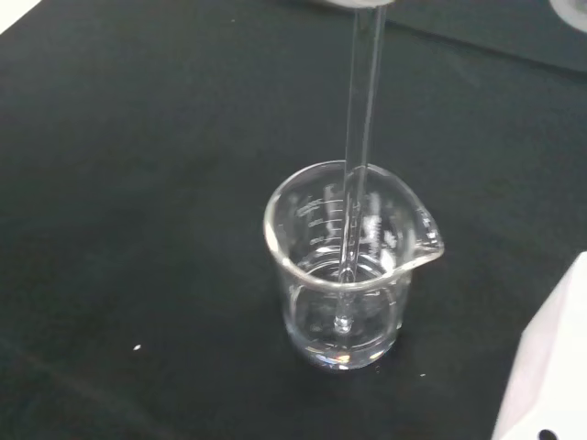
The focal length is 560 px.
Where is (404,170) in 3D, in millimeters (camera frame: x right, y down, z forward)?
(72, -34, 375)

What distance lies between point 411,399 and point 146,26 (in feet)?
1.20

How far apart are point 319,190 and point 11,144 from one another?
10.08 inches

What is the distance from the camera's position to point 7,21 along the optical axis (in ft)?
1.60

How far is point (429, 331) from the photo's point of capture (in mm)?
310

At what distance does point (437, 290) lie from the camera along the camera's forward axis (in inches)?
12.75

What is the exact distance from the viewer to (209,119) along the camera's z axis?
409 mm

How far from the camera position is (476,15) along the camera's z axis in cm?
46.3

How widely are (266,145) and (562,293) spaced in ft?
0.71

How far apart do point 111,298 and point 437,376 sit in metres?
0.19

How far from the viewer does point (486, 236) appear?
0.34 metres

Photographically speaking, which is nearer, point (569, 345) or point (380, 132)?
point (569, 345)

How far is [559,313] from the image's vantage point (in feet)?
0.78

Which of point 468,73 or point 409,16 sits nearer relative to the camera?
point 468,73

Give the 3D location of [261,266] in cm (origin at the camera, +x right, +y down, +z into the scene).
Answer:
(-2.1, 2.8, 33.8)

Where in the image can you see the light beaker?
(348, 275)

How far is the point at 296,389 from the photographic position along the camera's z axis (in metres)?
0.29
